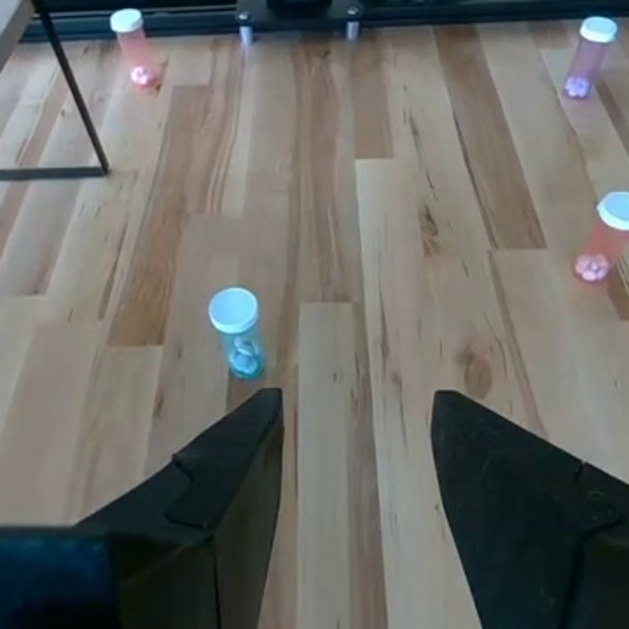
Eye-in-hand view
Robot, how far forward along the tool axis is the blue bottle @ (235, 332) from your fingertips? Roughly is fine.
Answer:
around 0.19 metres
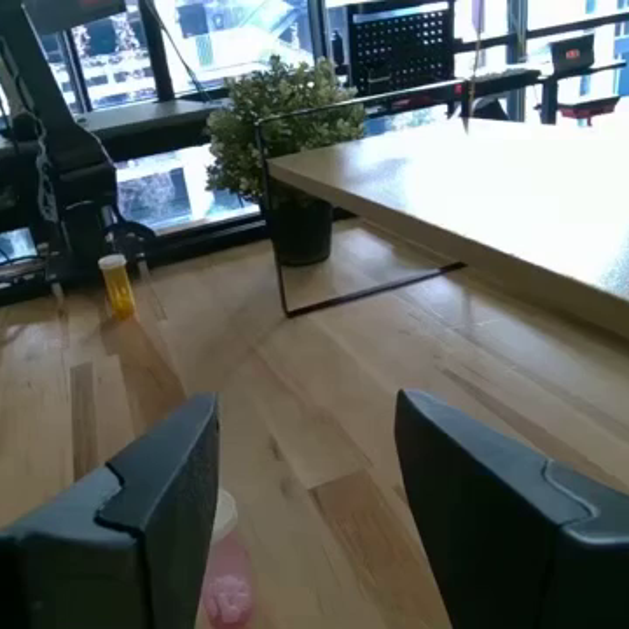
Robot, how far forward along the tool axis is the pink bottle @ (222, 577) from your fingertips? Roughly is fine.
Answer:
around 0.12 metres
